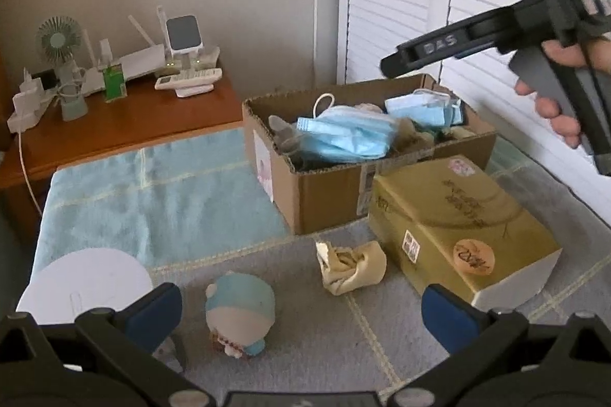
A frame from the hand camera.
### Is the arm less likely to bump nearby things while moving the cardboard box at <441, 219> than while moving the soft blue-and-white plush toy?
no

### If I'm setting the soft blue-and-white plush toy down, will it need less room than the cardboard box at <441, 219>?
yes

